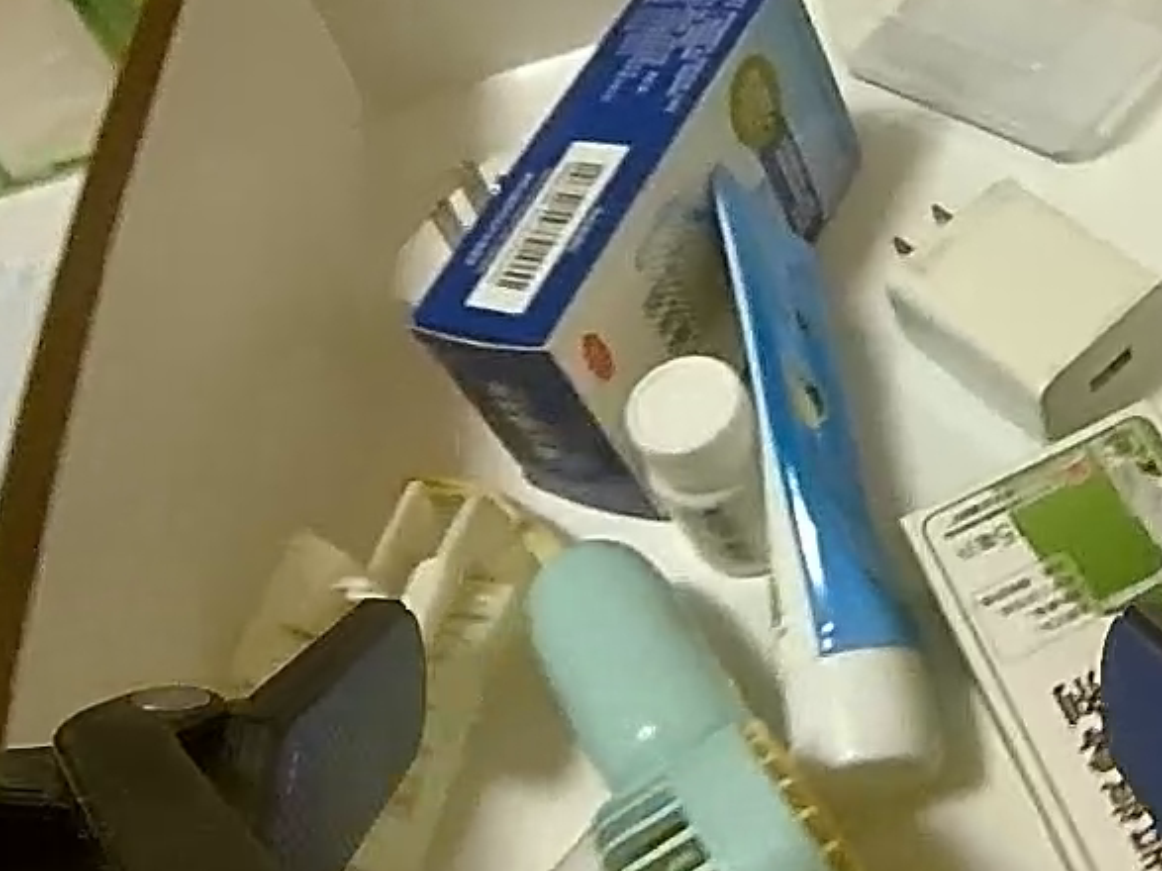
A horizontal scan of the image sees the small white bottle near (685,420) before the white adapter. At which edge, left or right, does the scan finish?
right
To move the small white bottle near (685,420) onto the spot of the white adapter by the shortest path, which way does it go in the image, right or left?
right
